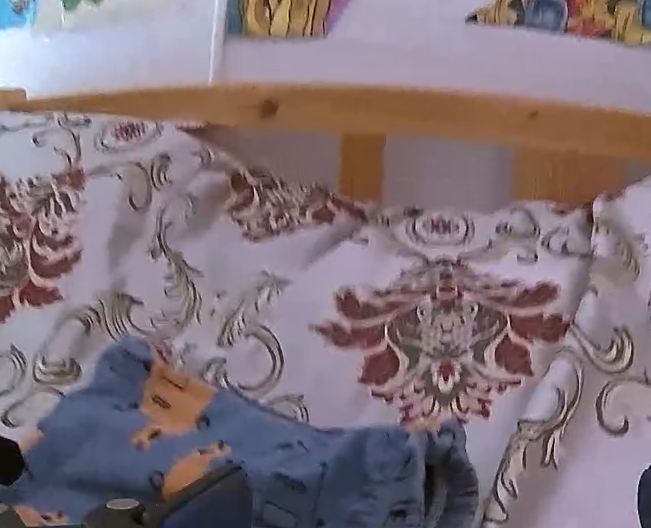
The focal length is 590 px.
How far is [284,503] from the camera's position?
0.762ft

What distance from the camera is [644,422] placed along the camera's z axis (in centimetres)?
30.2

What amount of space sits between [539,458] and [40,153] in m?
0.527

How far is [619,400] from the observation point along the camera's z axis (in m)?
0.316

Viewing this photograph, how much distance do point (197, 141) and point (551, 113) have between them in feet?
1.261

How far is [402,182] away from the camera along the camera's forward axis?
680 mm

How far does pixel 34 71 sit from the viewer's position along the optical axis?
0.809m

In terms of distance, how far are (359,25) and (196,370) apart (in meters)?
0.509

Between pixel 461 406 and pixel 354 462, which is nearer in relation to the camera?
pixel 354 462

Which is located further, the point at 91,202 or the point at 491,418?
the point at 91,202

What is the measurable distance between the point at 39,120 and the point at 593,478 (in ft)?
2.040

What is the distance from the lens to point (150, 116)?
0.706m

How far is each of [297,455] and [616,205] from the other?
1.337ft

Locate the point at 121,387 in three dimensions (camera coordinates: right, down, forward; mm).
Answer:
(-119, 67, 327)

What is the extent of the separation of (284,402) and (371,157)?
1.283ft

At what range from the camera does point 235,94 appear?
0.693 m

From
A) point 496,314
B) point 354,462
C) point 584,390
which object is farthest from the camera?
point 496,314

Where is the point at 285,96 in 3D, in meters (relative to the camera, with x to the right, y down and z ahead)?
(-0.051, -0.194, 0.682)

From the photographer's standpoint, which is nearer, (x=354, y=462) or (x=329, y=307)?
(x=354, y=462)

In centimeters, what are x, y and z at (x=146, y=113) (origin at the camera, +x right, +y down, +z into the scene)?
(-22.5, -18.7, 70.7)

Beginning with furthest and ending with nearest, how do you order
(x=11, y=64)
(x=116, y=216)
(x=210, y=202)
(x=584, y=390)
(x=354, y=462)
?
(x=11, y=64) > (x=210, y=202) > (x=116, y=216) > (x=584, y=390) > (x=354, y=462)

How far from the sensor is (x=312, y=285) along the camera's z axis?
0.455m

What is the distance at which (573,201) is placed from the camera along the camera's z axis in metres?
0.630
